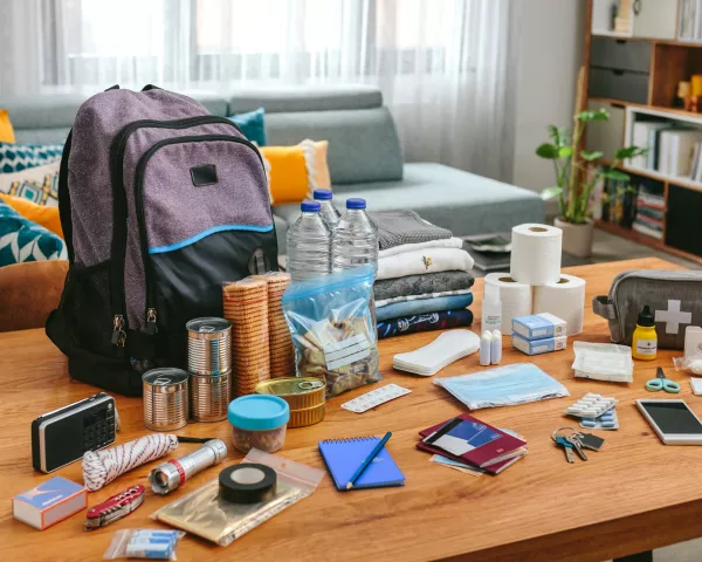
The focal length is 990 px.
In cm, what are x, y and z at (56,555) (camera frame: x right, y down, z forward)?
(-33, 31, 112)

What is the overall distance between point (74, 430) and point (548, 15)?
4524 mm

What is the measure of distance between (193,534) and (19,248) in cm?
111

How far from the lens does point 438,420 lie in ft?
4.88

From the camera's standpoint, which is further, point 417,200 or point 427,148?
point 427,148

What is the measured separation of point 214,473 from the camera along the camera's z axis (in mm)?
1316

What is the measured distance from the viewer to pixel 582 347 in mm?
1769

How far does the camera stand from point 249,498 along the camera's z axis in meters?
1.22

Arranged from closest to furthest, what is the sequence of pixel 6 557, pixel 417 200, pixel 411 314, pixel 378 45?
1. pixel 6 557
2. pixel 411 314
3. pixel 417 200
4. pixel 378 45

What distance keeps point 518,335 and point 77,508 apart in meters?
0.87

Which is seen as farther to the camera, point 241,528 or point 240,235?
point 240,235

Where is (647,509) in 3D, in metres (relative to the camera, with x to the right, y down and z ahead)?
(0.37, 0.29, 1.24)

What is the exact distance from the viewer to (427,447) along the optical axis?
1.39 m

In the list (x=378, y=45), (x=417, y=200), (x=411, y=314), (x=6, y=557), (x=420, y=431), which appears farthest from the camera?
(x=378, y=45)

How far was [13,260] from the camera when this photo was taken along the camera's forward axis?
6.76ft

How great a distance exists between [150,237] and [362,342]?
1.22ft

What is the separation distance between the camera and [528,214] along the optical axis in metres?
4.26

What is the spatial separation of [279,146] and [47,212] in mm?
1627

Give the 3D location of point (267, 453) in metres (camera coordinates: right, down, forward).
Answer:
(-0.12, 0.24, 1.36)

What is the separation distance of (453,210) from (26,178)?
170 centimetres

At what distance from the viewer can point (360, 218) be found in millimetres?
1708

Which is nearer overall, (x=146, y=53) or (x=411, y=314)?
(x=411, y=314)

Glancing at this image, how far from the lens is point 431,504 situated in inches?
49.1
